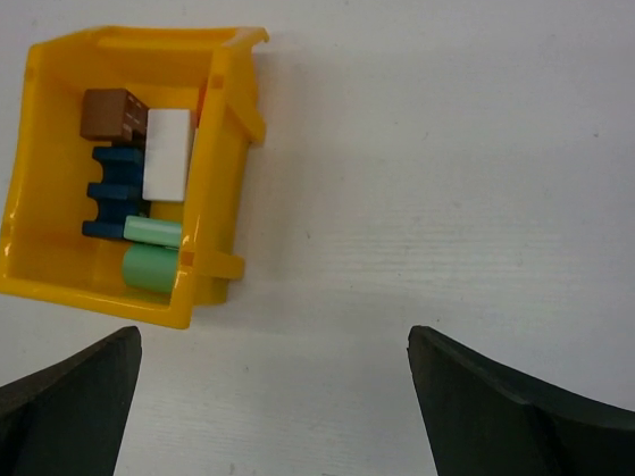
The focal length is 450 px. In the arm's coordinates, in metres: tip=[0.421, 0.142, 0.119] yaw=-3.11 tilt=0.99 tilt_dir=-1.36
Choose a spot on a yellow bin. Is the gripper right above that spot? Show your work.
Yellow bin: at (18, 185)
Where the gripper would land: (331, 318)
Error right in the image ≈ -0.167 m
Error up in the image ≈ 0.074 m
Image right, in the arm's axes = (cos(yaw), sin(yaw)) = (cos(-3.11), sin(-3.11)) = (-1.000, -0.032)
Image up, in the arm's axes = (-sin(yaw), cos(yaw)) = (0.032, -1.000)
Move = error right × image right + error up × image up = -0.167 × (-1.000, -0.032) + 0.074 × (0.032, -1.000) = (0.169, -0.069) m
Target = tip + move = (0.421, 0.142) + (0.169, -0.069) = (0.590, 0.073) m
Length of the move = √(0.169² + (-0.069)²) = 0.183 m
Lined up (within 0.02 m)? 0.183 ≥ 0.02, so no
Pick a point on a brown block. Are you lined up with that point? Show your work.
Brown block: at (110, 114)
Where the gripper would land: (331, 318)
Error right in the image ≈ -0.128 m
Error up in the image ≈ 0.124 m
Image right, in the arm's axes = (cos(yaw), sin(yaw)) = (cos(-3.11), sin(-3.11)) = (-1.000, -0.032)
Image up, in the arm's axes = (-sin(yaw), cos(yaw)) = (0.032, -1.000)
Move = error right × image right + error up × image up = -0.128 × (-1.000, -0.032) + 0.124 × (0.032, -1.000) = (0.132, -0.120) m
Target = tip + move = (0.421, 0.142) + (0.132, -0.120) = (0.553, 0.022) m
Length of the move = √(0.132² + (-0.120)²) = 0.178 m
Lined up (within 0.02 m)? 0.178 ≥ 0.02, so no
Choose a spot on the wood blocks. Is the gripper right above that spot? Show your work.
Wood blocks: at (167, 153)
Where the gripper would land: (331, 318)
Error right in the image ≈ -0.105 m
Error up in the image ≈ 0.106 m
Image right, in the arm's axes = (cos(yaw), sin(yaw)) = (cos(-3.11), sin(-3.11)) = (-1.000, -0.032)
Image up, in the arm's axes = (-sin(yaw), cos(yaw)) = (0.032, -1.000)
Move = error right × image right + error up × image up = -0.105 × (-1.000, -0.032) + 0.106 × (0.032, -1.000) = (0.108, -0.103) m
Target = tip + move = (0.421, 0.142) + (0.108, -0.103) = (0.529, 0.039) m
Length of the move = √(0.108² + (-0.103)²) = 0.149 m
Lined up (within 0.02 m)? 0.149 ≥ 0.02, so no
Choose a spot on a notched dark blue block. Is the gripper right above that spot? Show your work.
Notched dark blue block: at (116, 194)
Where the gripper would land: (331, 318)
Error right in the image ≈ -0.133 m
Error up in the image ≈ 0.077 m
Image right, in the arm's axes = (cos(yaw), sin(yaw)) = (cos(-3.11), sin(-3.11)) = (-1.000, -0.032)
Image up, in the arm's axes = (-sin(yaw), cos(yaw)) = (0.032, -1.000)
Move = error right × image right + error up × image up = -0.133 × (-1.000, -0.032) + 0.077 × (0.032, -1.000) = (0.135, -0.073) m
Target = tip + move = (0.421, 0.142) + (0.135, -0.073) = (0.556, 0.069) m
Length of the move = √(0.135² + (-0.073)²) = 0.153 m
Lined up (within 0.02 m)? 0.153 ≥ 0.02, so no
